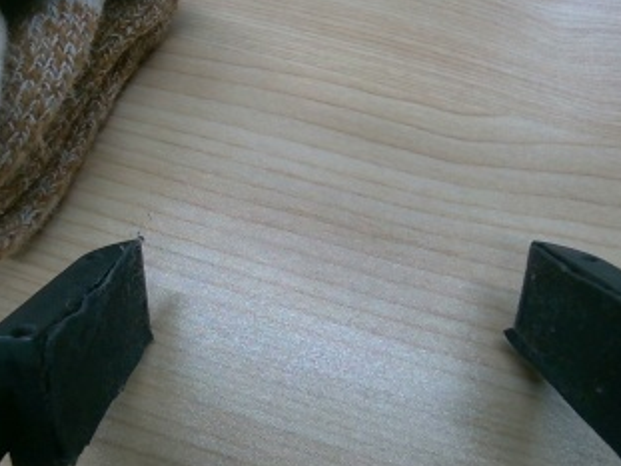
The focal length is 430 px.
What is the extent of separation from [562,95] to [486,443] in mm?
109

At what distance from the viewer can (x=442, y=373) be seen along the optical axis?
0.329 feet

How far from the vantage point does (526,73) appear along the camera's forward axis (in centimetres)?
14.5

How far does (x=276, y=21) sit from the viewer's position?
15.2 centimetres

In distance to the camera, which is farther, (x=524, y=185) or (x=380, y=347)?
(x=524, y=185)

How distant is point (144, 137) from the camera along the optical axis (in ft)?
0.41

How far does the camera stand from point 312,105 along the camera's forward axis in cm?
13.4

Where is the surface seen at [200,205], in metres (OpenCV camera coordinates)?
(-0.030, -0.008, 0.116)

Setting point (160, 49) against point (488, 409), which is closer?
point (488, 409)

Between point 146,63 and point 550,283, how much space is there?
13.2 centimetres

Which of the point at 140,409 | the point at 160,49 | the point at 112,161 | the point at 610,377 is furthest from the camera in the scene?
the point at 160,49

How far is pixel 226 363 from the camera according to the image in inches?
3.90

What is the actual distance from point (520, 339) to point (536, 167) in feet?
0.18

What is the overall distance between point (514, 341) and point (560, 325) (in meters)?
0.02

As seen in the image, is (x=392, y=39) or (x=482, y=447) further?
(x=392, y=39)

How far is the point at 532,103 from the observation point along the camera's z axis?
139mm

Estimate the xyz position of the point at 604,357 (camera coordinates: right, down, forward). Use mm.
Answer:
(47, 20, 71)

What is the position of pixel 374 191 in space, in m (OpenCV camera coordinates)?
(0.017, -0.012, 0.120)

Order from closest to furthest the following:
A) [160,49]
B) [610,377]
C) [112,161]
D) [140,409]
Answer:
[610,377]
[140,409]
[112,161]
[160,49]

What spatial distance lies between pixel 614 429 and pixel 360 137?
0.09m

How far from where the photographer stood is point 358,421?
95 millimetres

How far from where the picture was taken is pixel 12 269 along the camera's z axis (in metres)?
0.10

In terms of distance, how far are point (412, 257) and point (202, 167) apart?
2.46 inches
